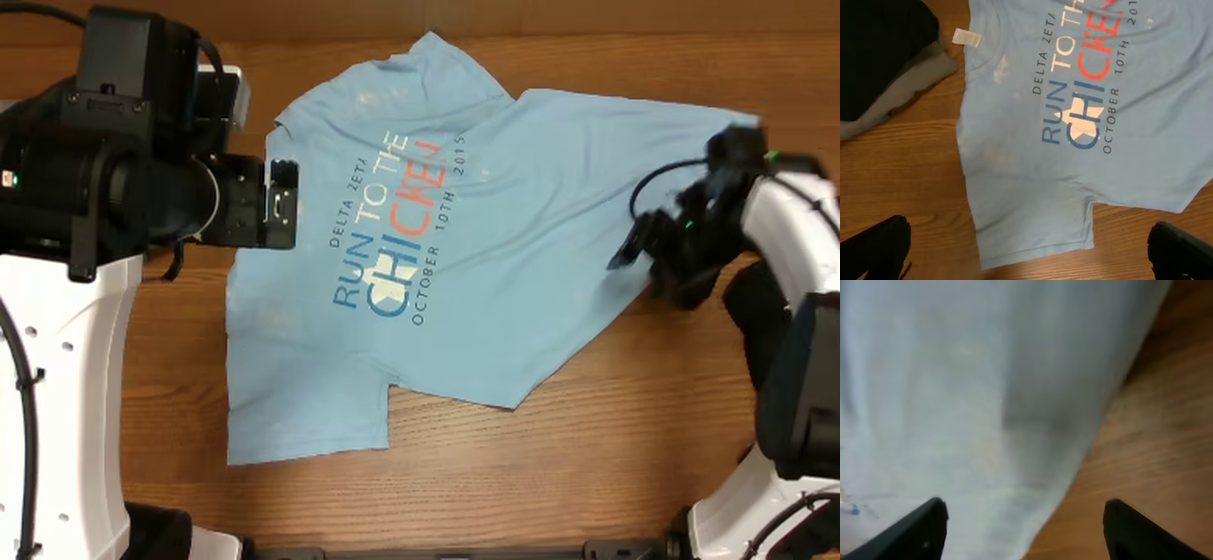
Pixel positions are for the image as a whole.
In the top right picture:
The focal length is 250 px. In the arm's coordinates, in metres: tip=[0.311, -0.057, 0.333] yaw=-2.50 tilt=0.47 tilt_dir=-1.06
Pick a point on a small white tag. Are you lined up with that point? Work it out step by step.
Small white tag: at (966, 36)
Spot straight below the gripper: (1017, 162)
Offset right in the image ≈ -0.087 m
Offset up in the image ≈ 0.214 m
Image right, in the arm's axes = (cos(yaw), sin(yaw)) = (cos(-2.50), sin(-2.50)) = (-0.801, -0.598)
Image up, in the arm's axes = (-sin(yaw), cos(yaw)) = (0.598, -0.801)
Move = offset right × image right + offset up × image up = -0.087 × (-0.801, -0.598) + 0.214 × (0.598, -0.801) = (0.198, -0.119) m
Goal = tip + move = (0.311, -0.057) + (0.198, -0.119) = (0.509, -0.176) m
Distance to move = √(0.198² + (-0.119)²) = 0.231 m
Lined up (within 0.02 m)? 0.231 ≥ 0.02, so no
